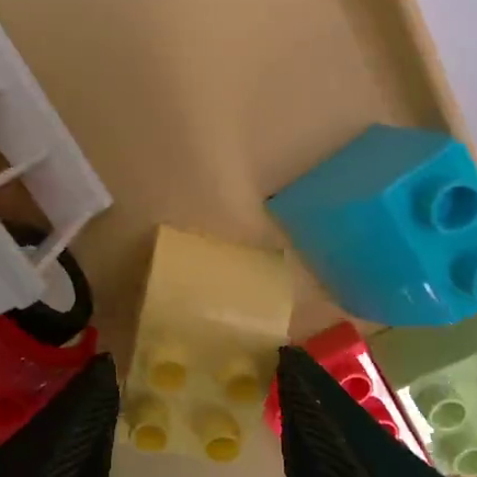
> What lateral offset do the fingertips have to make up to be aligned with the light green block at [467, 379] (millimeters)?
right by 62 millimeters
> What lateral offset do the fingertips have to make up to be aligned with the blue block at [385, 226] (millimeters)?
right by 33 millimeters
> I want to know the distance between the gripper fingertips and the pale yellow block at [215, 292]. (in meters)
0.020 meters
